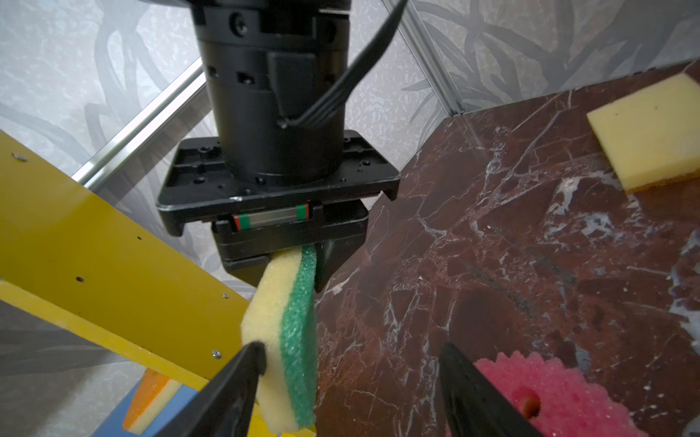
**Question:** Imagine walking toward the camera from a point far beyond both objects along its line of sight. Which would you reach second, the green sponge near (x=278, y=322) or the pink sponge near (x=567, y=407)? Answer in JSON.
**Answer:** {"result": "the green sponge"}

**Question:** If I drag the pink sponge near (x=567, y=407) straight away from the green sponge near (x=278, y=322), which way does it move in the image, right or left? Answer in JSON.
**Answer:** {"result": "right"}

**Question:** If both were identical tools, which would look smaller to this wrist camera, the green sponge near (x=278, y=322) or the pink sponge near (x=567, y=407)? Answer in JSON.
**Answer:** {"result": "the pink sponge"}

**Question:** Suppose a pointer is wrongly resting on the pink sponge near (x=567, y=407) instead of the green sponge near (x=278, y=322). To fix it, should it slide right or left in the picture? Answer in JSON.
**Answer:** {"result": "left"}

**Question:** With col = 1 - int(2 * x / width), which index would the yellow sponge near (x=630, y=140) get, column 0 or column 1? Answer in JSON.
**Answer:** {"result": "column 0"}

